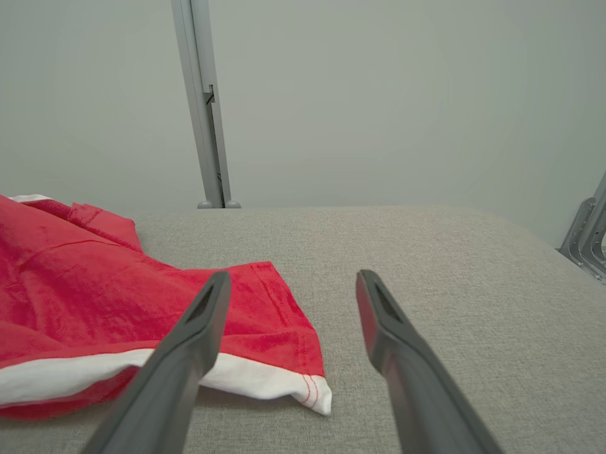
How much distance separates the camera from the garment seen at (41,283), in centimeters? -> 22.9 centimeters
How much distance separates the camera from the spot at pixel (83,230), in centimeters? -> 27.4 centimeters
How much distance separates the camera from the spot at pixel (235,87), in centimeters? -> 68.3 centimeters
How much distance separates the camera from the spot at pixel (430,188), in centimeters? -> 80.9 centimeters
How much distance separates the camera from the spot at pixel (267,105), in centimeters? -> 70.3 centimeters
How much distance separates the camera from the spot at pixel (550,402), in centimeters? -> 19.1 centimeters
